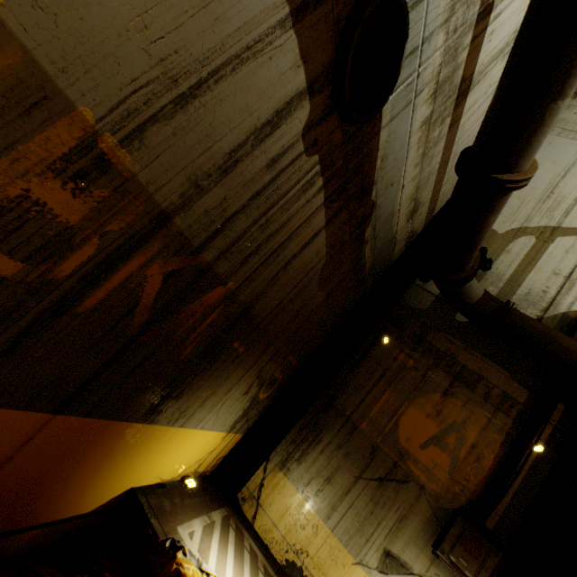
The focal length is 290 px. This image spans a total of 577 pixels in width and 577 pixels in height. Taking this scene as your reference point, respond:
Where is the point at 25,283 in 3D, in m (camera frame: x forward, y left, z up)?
(1.36, 1.24, 0.02)

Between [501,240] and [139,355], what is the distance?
6.38m

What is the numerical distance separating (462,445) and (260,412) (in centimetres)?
306

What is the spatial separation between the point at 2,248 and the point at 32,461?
1605 mm

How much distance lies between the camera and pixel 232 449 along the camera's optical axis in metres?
4.69

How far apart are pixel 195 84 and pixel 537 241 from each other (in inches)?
254

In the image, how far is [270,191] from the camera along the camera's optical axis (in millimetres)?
2182

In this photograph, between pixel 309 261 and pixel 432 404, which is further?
pixel 432 404

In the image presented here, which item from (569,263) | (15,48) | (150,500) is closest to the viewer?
(15,48)

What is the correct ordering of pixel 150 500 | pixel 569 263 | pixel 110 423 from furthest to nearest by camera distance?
pixel 569 263 → pixel 150 500 → pixel 110 423

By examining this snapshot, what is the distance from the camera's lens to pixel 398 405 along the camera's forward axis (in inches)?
182

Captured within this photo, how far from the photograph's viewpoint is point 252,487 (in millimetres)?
4559

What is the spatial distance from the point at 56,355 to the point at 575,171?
8765mm

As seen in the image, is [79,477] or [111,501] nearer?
[79,477]

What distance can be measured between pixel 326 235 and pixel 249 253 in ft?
3.64

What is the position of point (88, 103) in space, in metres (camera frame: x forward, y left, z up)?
(1.18, 0.81, 0.76)

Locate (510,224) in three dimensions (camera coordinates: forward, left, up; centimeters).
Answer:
(565, -435, 124)

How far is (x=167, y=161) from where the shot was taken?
5.00ft

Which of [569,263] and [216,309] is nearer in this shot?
[216,309]

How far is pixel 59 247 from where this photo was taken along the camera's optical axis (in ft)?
4.53

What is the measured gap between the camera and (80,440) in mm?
2166

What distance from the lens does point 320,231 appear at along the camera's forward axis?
9.91ft

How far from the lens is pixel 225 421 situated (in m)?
3.93
